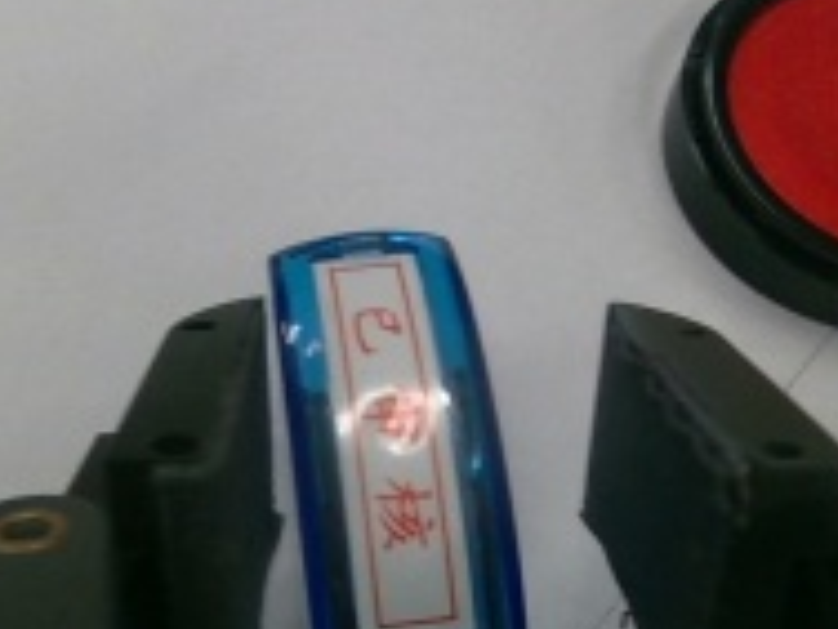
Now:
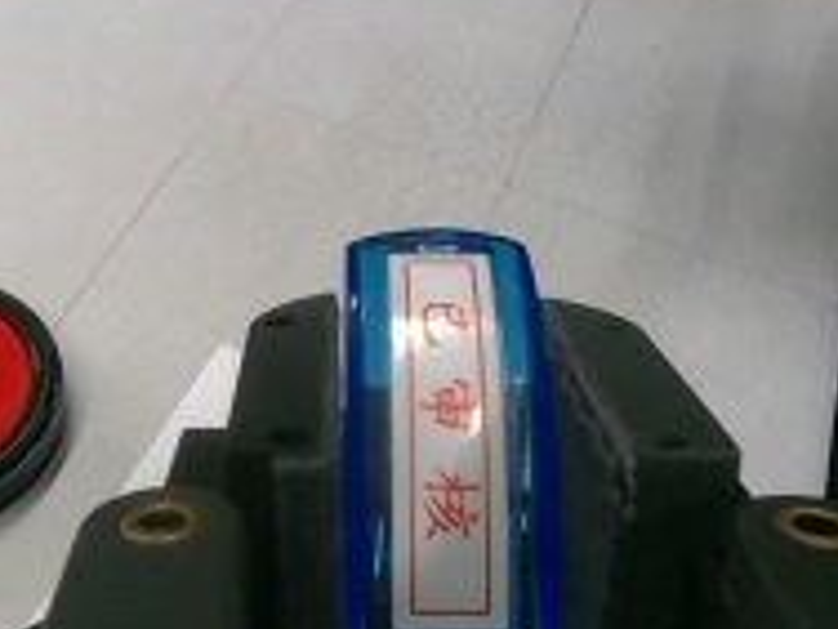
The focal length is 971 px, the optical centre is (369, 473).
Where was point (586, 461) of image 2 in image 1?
on the gripper
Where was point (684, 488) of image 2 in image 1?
on the gripper
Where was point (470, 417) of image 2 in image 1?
moved
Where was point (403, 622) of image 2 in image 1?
moved
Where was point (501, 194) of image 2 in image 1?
out of view
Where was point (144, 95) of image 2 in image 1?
out of view
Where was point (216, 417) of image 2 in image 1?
out of view
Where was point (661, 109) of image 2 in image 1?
out of view
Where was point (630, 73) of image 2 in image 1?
out of view
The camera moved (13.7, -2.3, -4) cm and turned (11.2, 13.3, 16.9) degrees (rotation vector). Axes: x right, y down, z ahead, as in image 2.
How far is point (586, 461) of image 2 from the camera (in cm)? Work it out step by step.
Match in image 1: it moves with the camera, so can't triangulate
Depth ≈ 9.2 cm
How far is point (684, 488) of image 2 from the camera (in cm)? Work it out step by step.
Match in image 1: it moves with the camera, so can't triangulate
Depth ≈ 8.3 cm
